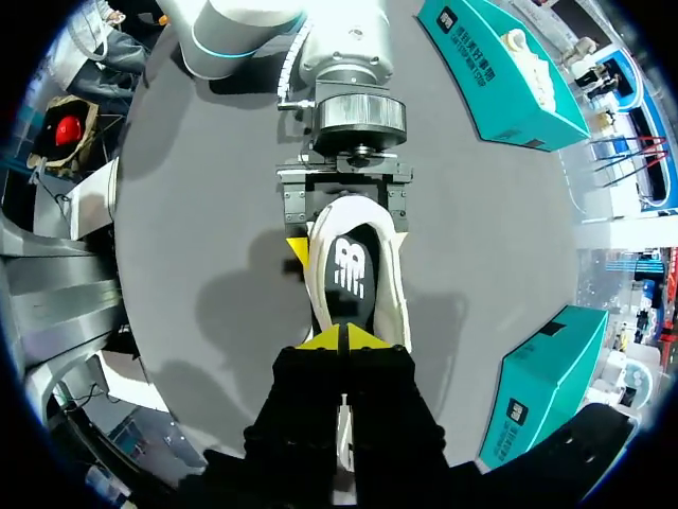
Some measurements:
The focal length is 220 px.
**Question:** Range to the dark printed insole located at (354, 278)? Roughly is fine.
**Answer:** I'd estimate 222 millimeters.

**Question:** Can you estimate how far the dark printed insole located at (354, 278) is from the point at (190, 104)? Roughly is fine.
**Answer:** approx 352 millimeters

**Question:** So how far away from us is the point at (471, 262) in this picture? Roughly is fine.
**Answer:** 292 millimeters from the camera.

**Question:** What's the as-the-crow-flies distance from the point at (474, 81) to the point at (471, 262)? Roughly is fine.
**Answer:** Close to 311 millimeters.

**Question:** Depth check: which is nearer the camera, the point at (381, 189) or the point at (295, 198)?
**Answer:** The point at (295, 198), it seems.

**Question:** how far the point at (305, 317) from the point at (158, 267)
Roughly is fine.
**Answer:** Best guess: 216 millimeters.

**Question:** How far does the camera sit from the point at (158, 267)? Roughly is fine.
**Answer:** Somewhere near 228 millimeters.

**Question:** What's the z-distance of the point at (190, 104) from the camera? Roughly is fine.
**Answer:** Looks like 236 millimeters.

